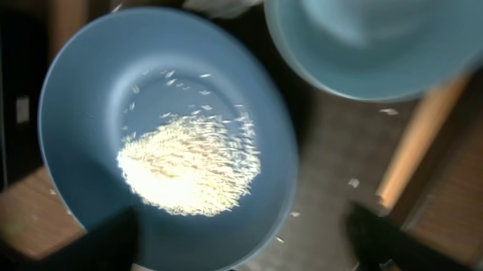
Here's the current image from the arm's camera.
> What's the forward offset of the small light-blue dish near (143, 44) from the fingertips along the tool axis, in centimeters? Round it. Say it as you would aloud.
twelve centimetres
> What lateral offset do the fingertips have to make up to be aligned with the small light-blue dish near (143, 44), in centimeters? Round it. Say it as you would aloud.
left: seven centimetres
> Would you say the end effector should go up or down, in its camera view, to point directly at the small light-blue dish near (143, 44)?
up
